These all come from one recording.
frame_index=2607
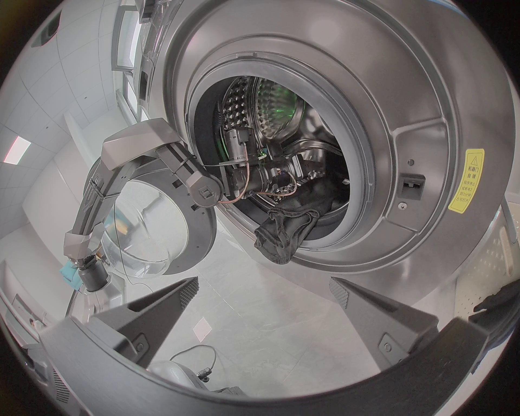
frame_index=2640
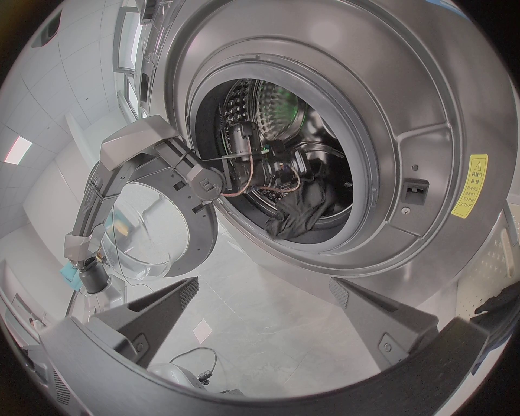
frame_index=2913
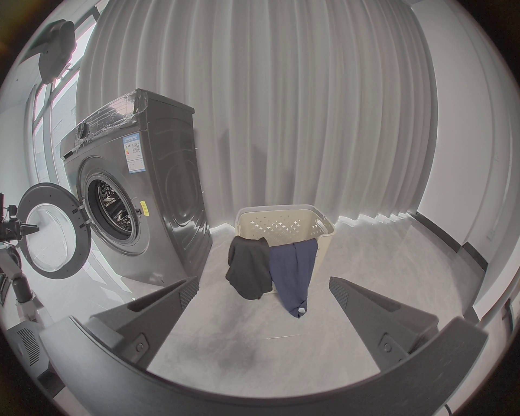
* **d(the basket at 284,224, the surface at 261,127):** 23.0 inches
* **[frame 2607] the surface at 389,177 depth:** 3.4 inches
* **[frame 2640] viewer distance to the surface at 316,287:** 13.9 inches
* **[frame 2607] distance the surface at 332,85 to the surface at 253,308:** 25.2 inches
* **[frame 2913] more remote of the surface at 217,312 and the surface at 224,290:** The surface at 224,290
